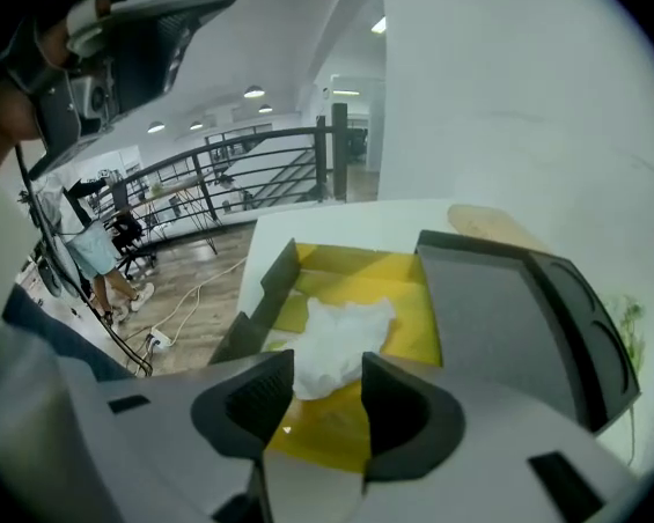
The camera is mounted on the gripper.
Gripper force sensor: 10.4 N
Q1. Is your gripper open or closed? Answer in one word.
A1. Open

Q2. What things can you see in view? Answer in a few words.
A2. Box, crumpled white tissue, railing, person, cables, table

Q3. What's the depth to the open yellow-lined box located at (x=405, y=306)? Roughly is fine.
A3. 18 cm

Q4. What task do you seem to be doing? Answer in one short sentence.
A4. I seem to be picking up or placing a crumpled white tissue in a box.

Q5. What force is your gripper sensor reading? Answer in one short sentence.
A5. The gripper force sensor reads 10.4 N.

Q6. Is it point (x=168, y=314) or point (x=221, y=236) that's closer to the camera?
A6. Point (x=168, y=314)

